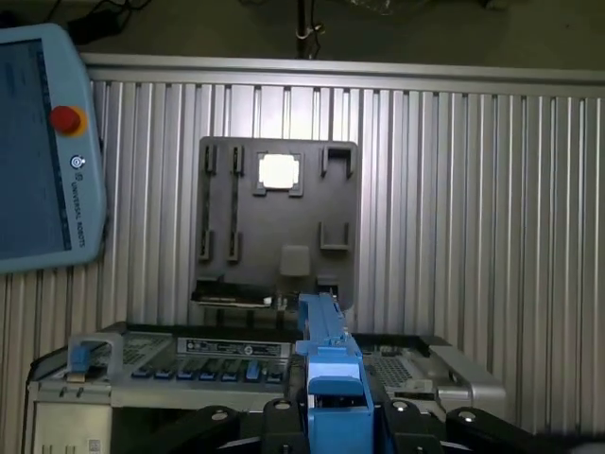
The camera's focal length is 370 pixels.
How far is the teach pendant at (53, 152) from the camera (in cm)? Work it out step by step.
Real size ≈ 29.5 cm
Edge pixels: (53, 24), (53, 267)
Apparent size = 267 - 24 = 243 px
Depth = focal length * real size / apparent size = 370 * 29.5 / 243 = 44.9 cm
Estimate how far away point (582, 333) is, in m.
0.485
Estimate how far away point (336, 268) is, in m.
0.478
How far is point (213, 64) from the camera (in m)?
0.490
